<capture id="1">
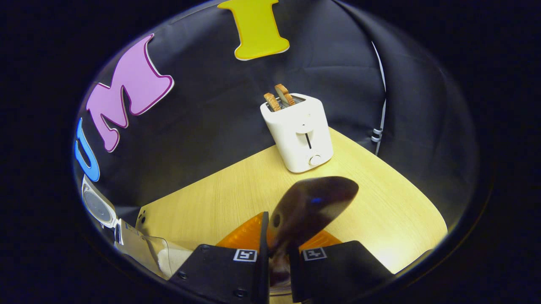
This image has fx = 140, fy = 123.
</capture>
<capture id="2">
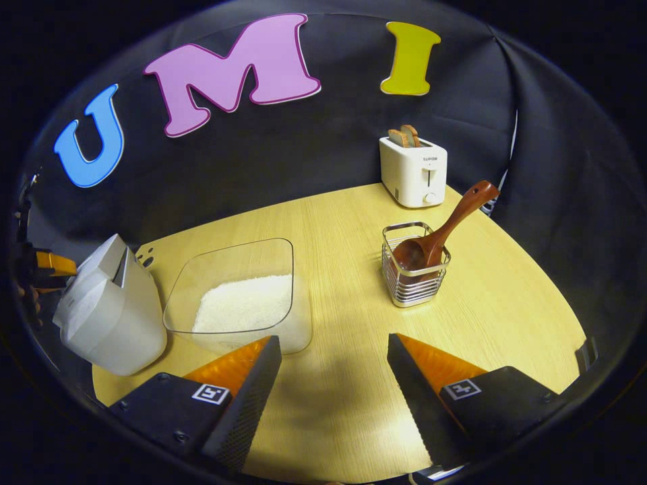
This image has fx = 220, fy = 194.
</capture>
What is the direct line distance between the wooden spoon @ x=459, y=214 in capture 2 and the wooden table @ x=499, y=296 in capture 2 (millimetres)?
Straight line: 213 millimeters.
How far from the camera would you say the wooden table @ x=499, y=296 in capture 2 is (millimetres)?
271 millimeters.
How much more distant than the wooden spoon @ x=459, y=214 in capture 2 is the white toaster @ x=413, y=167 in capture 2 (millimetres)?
The gap is 209 millimeters.
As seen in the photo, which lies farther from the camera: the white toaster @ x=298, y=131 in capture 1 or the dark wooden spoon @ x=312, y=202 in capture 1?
I'd go with the white toaster.
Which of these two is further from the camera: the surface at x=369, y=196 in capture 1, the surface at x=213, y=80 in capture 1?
The surface at x=213, y=80 in capture 1 is further away.
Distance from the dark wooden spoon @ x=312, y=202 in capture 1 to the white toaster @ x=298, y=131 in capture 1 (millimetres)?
roughly 198 millimeters
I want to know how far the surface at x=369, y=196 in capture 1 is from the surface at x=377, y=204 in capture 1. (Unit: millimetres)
Estimated: 27 millimeters.
